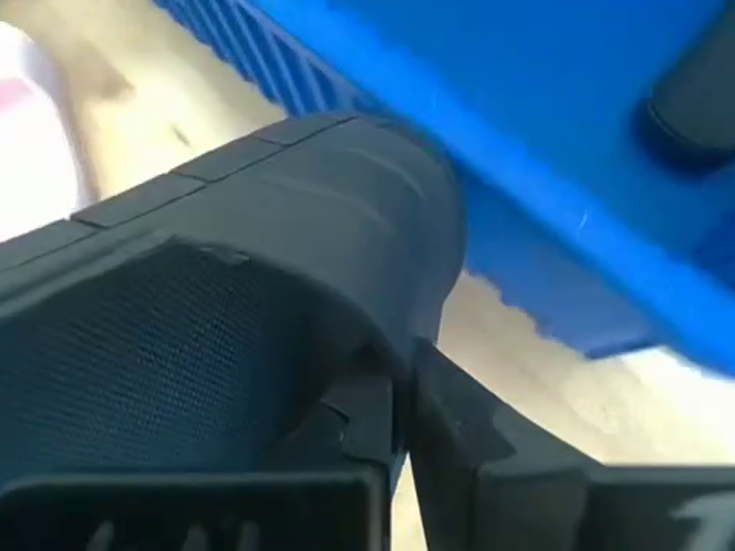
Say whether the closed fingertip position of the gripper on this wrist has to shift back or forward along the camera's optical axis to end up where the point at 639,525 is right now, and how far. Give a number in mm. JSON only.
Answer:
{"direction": "back", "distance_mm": 74}

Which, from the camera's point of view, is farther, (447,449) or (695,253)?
(695,253)

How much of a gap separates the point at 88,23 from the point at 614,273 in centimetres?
55.7

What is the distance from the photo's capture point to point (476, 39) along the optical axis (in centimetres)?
39.4

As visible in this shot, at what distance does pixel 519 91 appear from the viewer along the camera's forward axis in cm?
38.1

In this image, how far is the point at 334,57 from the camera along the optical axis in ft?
0.62

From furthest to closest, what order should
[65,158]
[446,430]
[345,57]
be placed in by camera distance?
[65,158], [345,57], [446,430]

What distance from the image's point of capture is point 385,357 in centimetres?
8.7

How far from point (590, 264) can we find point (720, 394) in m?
0.26

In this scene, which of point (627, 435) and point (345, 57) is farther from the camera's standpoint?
point (627, 435)

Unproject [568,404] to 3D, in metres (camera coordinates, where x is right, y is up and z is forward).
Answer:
(0.140, -0.090, 0.346)

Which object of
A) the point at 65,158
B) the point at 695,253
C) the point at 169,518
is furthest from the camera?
the point at 65,158

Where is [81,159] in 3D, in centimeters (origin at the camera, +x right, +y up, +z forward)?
(-26.1, 10.6, 44.2)

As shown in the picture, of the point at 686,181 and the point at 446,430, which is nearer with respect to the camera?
the point at 446,430

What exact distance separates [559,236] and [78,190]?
1.316 ft

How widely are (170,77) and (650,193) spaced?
0.42 metres

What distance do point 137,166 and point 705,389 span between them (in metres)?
0.48

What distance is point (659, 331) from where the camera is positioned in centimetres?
15.3

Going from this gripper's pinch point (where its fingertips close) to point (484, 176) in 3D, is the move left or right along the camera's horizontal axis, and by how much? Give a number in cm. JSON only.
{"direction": "right", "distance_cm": 3.2}

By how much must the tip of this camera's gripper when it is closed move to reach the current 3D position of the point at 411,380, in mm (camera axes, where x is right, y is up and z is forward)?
(0, -2, -17)

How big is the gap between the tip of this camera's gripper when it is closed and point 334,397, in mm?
40

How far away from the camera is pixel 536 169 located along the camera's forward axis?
0.16m

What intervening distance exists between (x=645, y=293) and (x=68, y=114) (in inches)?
19.77

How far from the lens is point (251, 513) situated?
0.04 metres

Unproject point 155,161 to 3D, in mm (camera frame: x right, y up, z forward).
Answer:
(-189, 102, 433)

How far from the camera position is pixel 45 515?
3.6 cm

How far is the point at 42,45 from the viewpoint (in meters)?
0.49
